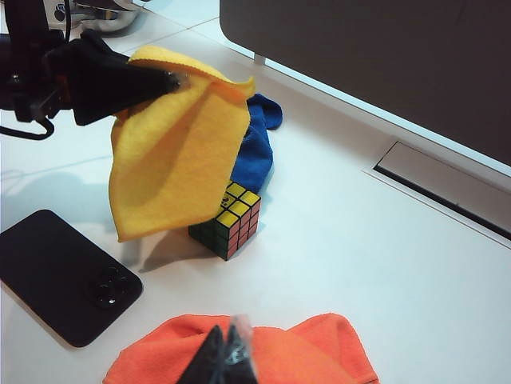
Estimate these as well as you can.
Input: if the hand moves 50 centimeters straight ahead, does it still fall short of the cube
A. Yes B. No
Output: B
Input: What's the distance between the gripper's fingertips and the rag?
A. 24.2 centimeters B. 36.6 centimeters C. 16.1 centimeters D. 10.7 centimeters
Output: A
